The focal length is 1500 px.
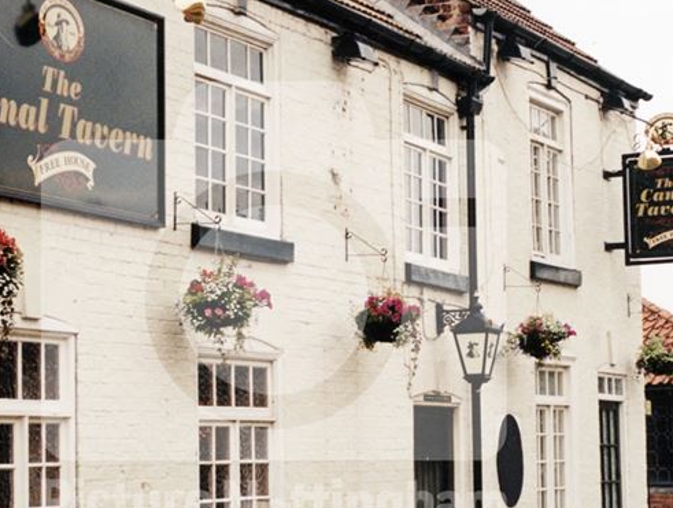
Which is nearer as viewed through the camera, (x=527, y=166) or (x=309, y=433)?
(x=309, y=433)

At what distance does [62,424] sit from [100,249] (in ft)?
4.28

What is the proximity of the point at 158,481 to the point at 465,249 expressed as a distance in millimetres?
5711

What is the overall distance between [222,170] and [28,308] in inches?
115

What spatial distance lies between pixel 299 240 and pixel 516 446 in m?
4.59

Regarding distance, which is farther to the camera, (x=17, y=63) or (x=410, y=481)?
(x=410, y=481)

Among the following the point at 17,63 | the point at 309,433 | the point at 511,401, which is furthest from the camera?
the point at 511,401

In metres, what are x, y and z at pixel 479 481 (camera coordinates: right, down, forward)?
(1.48, 2.36, 15.63)

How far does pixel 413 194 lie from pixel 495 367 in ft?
7.33

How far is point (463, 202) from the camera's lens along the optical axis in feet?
52.5

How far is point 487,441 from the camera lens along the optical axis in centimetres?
1585

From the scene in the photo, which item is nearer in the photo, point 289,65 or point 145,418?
point 145,418

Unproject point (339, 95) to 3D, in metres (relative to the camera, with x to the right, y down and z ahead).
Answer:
(0.02, -1.46, 13.96)

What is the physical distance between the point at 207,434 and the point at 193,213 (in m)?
1.80

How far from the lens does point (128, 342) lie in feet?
36.2

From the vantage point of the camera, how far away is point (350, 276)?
45.5ft

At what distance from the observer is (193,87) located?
1207 cm

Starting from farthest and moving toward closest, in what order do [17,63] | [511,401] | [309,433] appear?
[511,401], [309,433], [17,63]

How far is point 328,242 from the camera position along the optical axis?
1357cm

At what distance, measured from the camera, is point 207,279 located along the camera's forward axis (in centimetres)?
1145

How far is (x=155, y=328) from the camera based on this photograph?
11322 millimetres

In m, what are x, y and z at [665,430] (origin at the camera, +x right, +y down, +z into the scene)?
(5.92, 3.17, 27.17)

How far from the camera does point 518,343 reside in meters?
16.6
